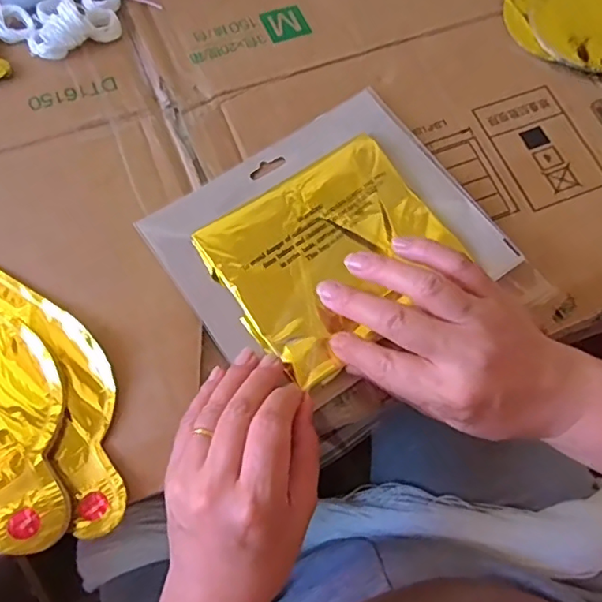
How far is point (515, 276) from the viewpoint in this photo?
36.1cm

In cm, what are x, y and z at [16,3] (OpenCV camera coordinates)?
(-21.9, -22.8, 40.8)

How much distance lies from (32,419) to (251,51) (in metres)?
0.30

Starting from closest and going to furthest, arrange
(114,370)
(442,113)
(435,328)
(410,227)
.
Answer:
(435,328) → (114,370) → (410,227) → (442,113)

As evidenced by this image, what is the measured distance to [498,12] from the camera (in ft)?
1.48

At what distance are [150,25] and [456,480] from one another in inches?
17.05

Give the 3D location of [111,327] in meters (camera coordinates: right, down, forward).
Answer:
(-0.117, 0.016, 0.336)

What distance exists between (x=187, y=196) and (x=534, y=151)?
0.25 m

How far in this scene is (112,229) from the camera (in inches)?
14.16

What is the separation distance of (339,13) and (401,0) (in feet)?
0.18

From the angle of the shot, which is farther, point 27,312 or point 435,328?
point 27,312

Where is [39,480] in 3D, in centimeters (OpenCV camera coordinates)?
(-14.2, 9.6, 29.5)

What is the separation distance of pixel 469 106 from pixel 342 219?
14.5 centimetres

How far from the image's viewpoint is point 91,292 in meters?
0.34

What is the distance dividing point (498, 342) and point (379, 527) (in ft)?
0.73

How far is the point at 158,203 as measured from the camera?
0.37 metres

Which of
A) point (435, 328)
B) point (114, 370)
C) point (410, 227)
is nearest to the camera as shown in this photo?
point (435, 328)

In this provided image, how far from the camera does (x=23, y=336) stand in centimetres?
32.1

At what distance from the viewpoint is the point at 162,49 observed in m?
0.42

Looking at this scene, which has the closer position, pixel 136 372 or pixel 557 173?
pixel 136 372

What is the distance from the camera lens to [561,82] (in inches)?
16.89

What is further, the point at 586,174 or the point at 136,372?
the point at 586,174

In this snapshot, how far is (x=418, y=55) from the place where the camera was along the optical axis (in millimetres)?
430
